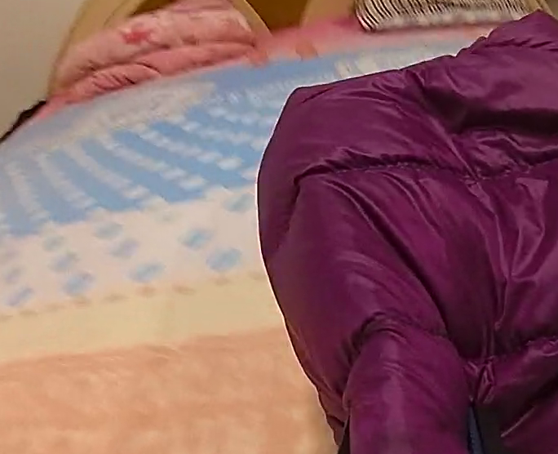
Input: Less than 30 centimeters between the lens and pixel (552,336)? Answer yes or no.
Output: yes
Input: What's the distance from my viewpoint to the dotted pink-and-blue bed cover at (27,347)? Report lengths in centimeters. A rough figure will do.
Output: 39 centimeters
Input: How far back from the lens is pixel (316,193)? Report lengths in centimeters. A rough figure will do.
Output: 14 centimeters
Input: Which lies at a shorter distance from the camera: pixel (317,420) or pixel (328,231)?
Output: pixel (328,231)
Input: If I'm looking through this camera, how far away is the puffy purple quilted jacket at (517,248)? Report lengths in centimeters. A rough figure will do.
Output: 13 centimeters
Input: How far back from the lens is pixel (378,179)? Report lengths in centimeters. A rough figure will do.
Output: 14 centimeters
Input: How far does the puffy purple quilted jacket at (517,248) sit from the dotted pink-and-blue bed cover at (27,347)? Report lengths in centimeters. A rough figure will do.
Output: 40 centimeters
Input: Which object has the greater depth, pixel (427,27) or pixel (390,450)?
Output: pixel (427,27)
